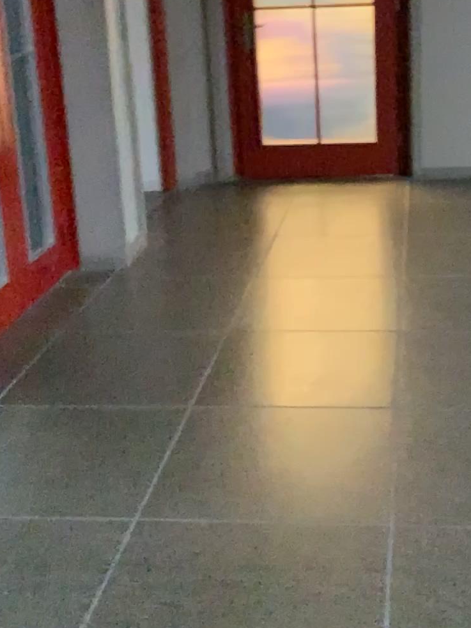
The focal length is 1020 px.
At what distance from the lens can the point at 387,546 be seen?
265cm

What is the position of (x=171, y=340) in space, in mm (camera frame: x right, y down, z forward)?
(-246, 98, 4056)

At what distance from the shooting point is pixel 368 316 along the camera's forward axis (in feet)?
13.6

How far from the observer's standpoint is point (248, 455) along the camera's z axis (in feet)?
10.3

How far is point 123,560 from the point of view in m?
2.67

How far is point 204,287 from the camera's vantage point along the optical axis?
461 cm

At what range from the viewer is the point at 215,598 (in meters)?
2.50

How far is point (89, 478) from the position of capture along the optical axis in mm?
3071

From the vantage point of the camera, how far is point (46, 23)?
14.9ft

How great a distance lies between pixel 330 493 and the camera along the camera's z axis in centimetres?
291
